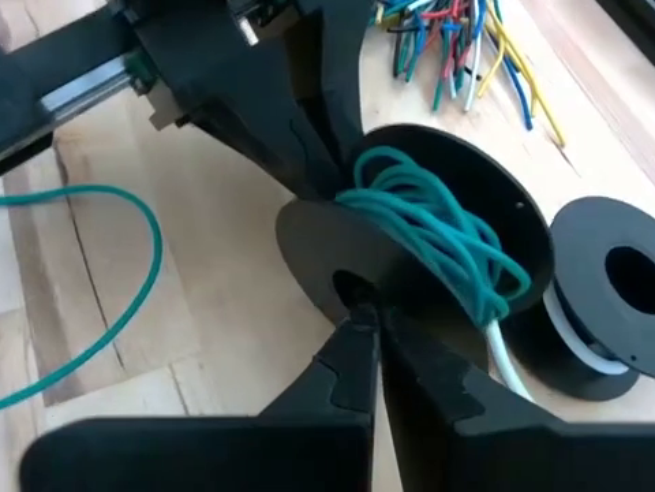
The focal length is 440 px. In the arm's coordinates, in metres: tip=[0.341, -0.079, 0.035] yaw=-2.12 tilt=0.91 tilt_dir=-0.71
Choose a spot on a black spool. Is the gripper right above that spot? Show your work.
Black spool: pixel (370, 252)
Spot straight below the gripper: (344, 368)
Gap right in the picture ≈ -0.005 m (measured parallel to the ground, though from here the point appears right of the landing spot)
Gap up in the picture ≈ 0.014 m
Picture right, in the arm's axes = (cos(yaw), sin(yaw)) = (cos(-2.12), sin(-2.12)) = (-0.522, -0.853)
Picture up, in the arm's axes = (-sin(yaw), cos(yaw)) = (0.853, -0.522)
Move = gap right × picture right + gap up × picture up = -0.005 × (-0.522, -0.853) + 0.014 × (0.853, -0.522) = (0.015, -0.003) m
New position = tip + move = (0.341, -0.079) + (0.015, -0.003) = (0.356, -0.082) m
Length of the move = √(0.015² + (-0.003)²) = 0.015 m
Lined up (within 0.02 m)? 0.015 < 0.02, so yes
